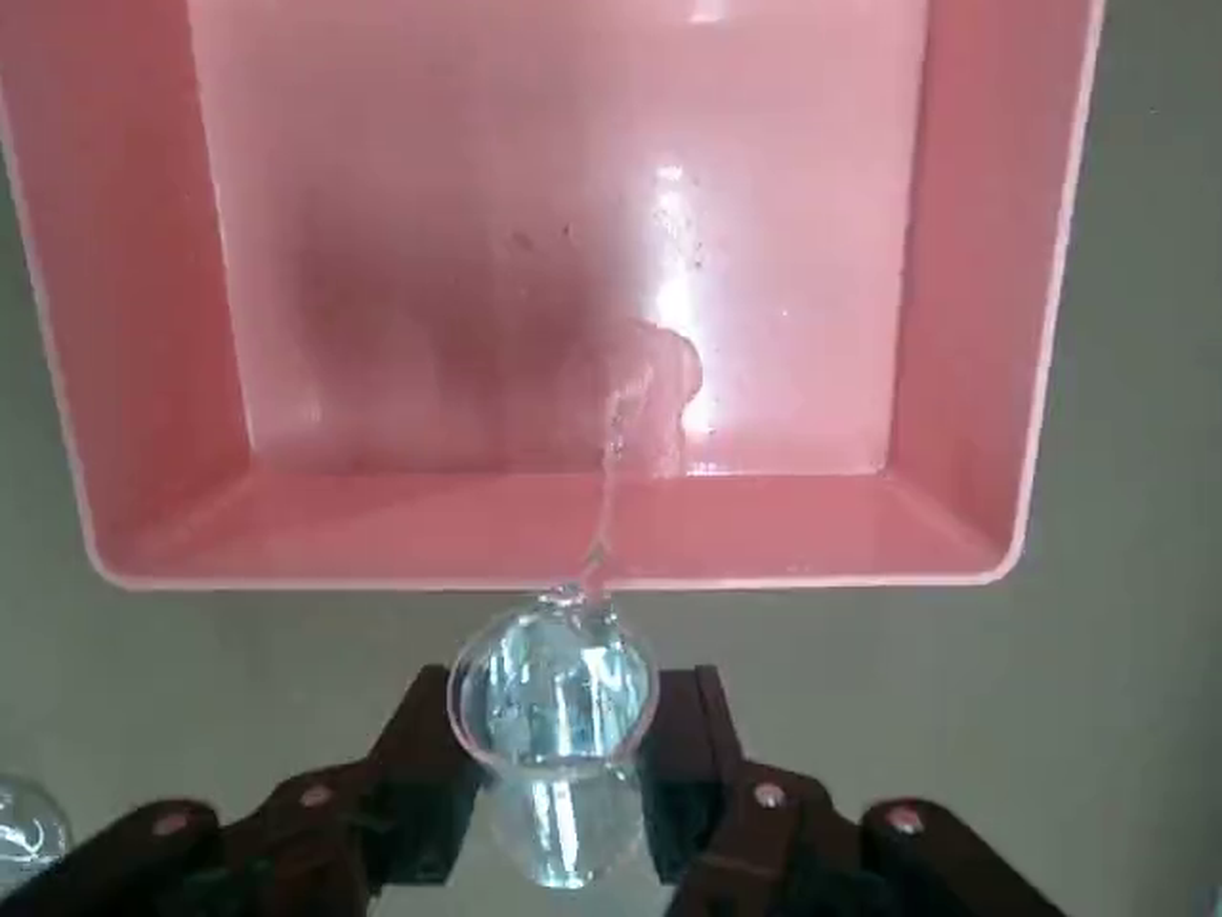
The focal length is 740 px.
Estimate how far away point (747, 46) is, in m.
0.300
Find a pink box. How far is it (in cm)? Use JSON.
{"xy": [358, 249], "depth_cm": 31.9}
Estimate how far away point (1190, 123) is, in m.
0.313
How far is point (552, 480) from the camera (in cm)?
34.5
